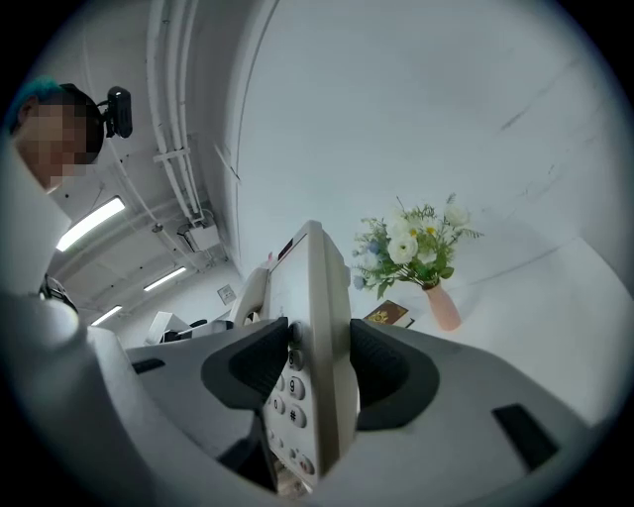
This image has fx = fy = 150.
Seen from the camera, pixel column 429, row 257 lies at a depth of 6.4 inches.
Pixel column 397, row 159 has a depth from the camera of 13.5 inches.
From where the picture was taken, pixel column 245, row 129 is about 31.4 inches away.
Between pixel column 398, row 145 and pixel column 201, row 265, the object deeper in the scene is pixel column 201, row 265.
